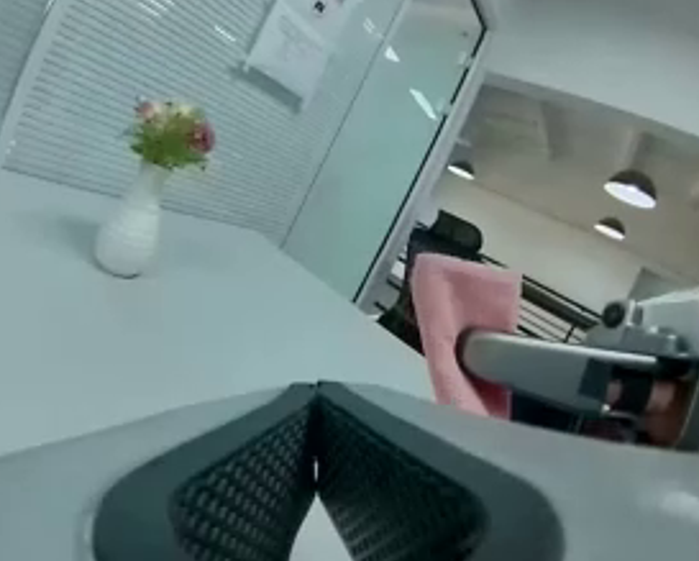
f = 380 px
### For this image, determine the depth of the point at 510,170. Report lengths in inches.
Roughly 201.0 in.

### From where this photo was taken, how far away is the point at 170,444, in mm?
Roughly 71 mm from the viewpoint.

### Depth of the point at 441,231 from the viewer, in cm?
Roughly 234.9 cm.

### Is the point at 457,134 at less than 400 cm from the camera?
yes

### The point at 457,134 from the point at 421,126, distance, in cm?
Close to 41.7 cm.

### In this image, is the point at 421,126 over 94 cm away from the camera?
yes

